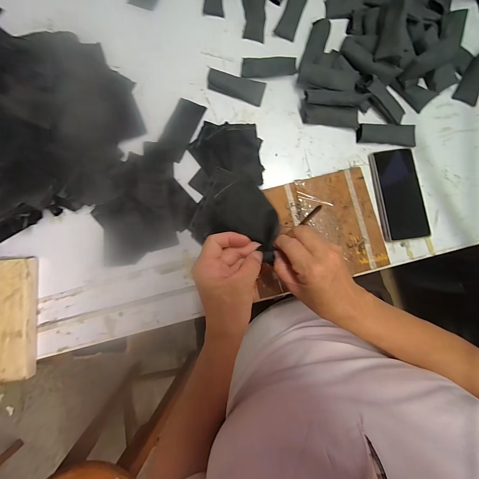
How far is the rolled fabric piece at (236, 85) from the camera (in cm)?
46.7
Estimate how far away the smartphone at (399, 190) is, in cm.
44.5
